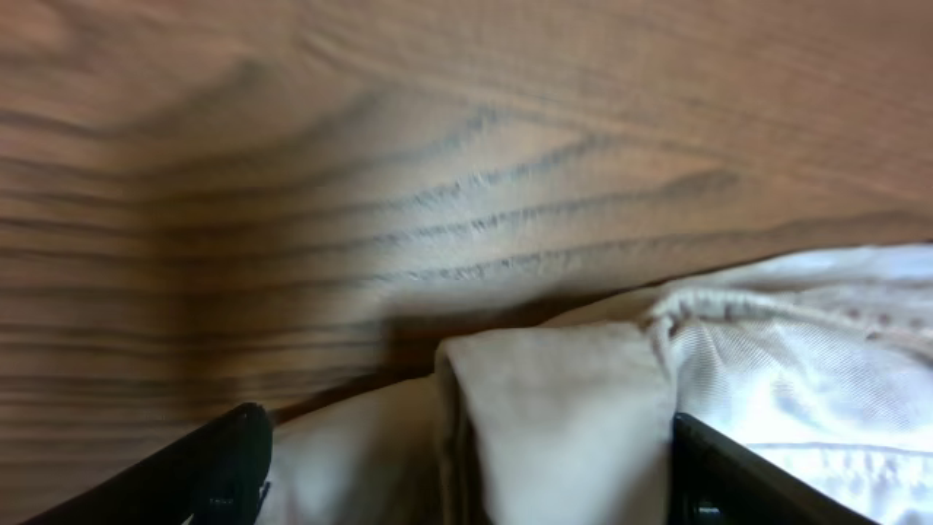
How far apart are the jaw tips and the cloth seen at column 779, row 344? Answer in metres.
0.106 metres.
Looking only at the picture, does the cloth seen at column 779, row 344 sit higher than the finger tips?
Yes.
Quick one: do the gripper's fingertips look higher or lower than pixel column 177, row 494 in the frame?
Higher.
